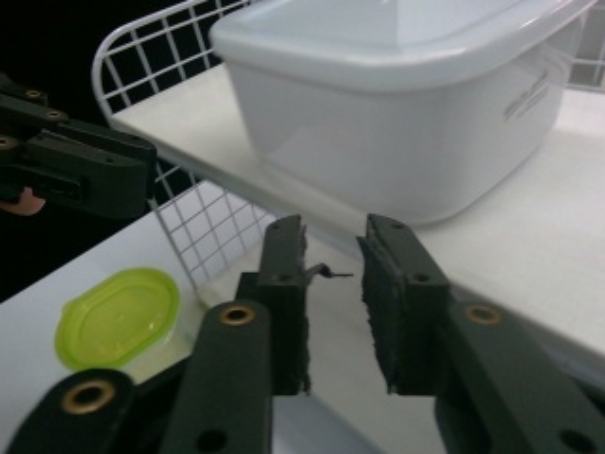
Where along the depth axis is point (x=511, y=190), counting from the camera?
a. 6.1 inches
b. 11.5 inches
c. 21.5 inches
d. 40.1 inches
a
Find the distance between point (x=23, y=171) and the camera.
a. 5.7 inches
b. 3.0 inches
a
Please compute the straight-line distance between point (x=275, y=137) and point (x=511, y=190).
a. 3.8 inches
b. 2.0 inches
a
